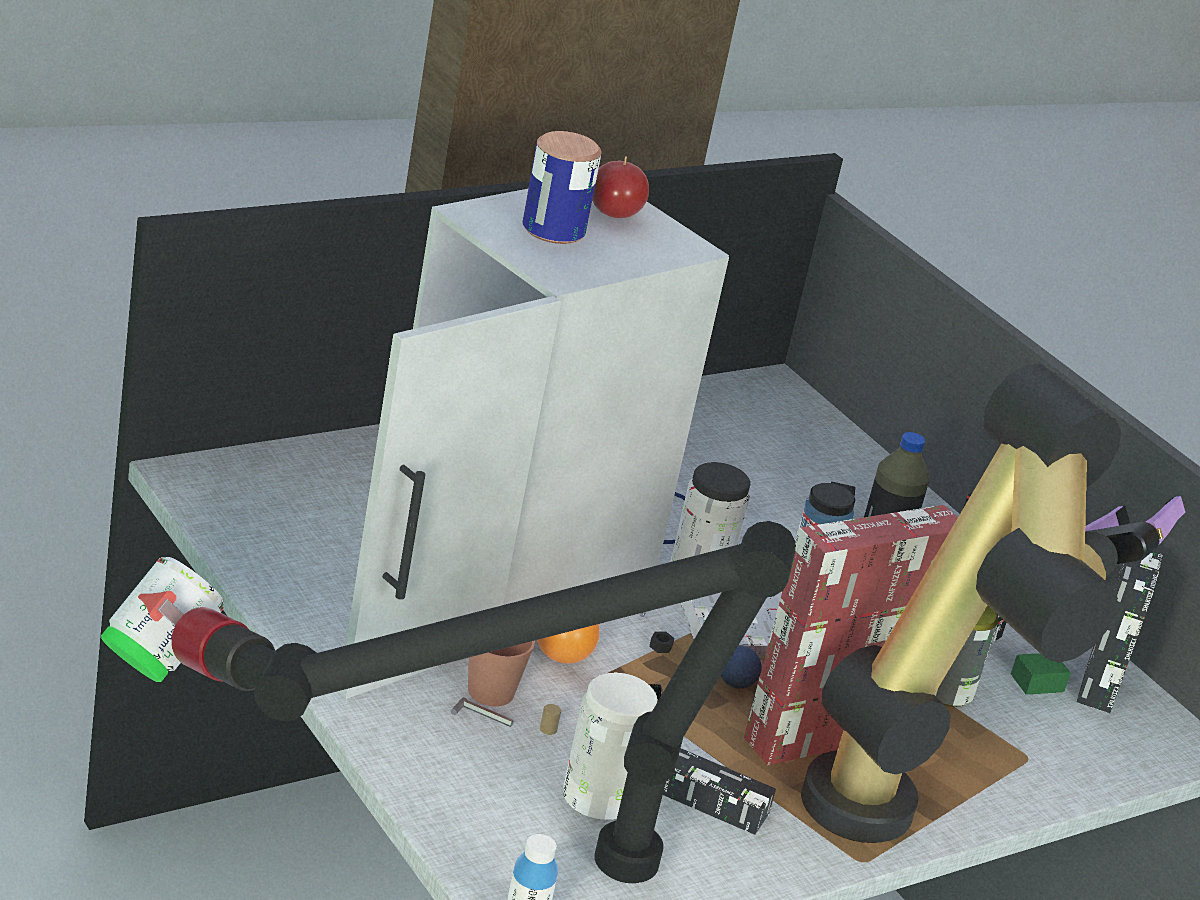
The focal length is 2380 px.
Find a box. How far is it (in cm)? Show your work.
Position in the image: (836, 619)
Opposite edges: (758, 754), (882, 515)
Span in the image = sqrt((882 - 758)^2 + (754 - 515)^2) = 269 px
Real span: about 31.6 cm
Depth = focal length * real span / span in the image = 2380 * 31.6 / 269 = 279.6 cm
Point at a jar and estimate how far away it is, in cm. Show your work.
Position in the image: (604, 743)
Opposite edges: (580, 813), (628, 674)
Span in the image = sqrt((628 - 580)^2 + (813 - 674)^2) = 147 px
Real span: about 16.1 cm
Depth = focal length * real span / span in the image = 2380 * 16.1 / 147 = 260.7 cm
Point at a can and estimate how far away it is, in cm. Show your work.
Position in the image: (561, 187)
Opposite edges: (551, 242), (571, 132)
Span in the image = sqrt((571 - 551)^2 + (242 - 132)^2) = 112 px
Real span: about 12.6 cm
Depth = focal length * real span / span in the image = 2380 * 12.6 / 112 = 267.8 cm
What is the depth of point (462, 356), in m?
2.531
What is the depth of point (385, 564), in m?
2.619
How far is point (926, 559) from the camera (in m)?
2.669
